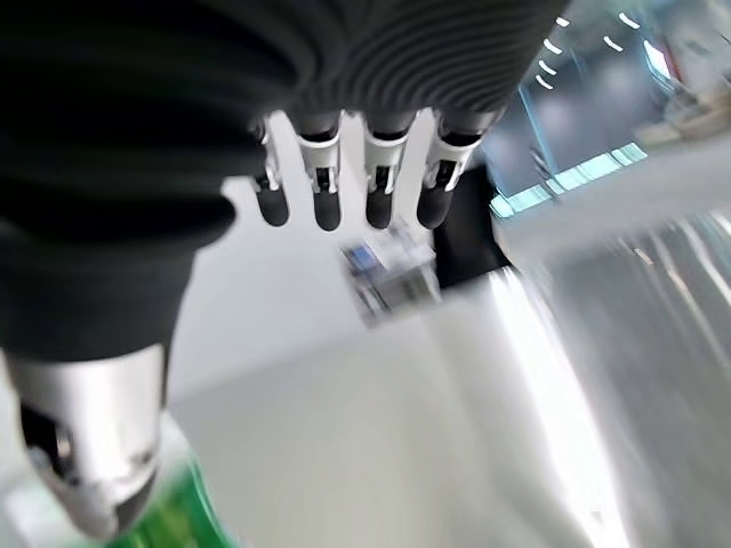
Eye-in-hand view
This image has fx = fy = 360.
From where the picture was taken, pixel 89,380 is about 63 mm away.
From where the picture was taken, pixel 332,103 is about 76 mm away.
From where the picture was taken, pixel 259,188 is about 179 mm away.
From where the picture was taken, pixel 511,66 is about 73 mm away.
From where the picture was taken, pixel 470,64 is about 70 mm away.
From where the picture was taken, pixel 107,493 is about 71 mm away.
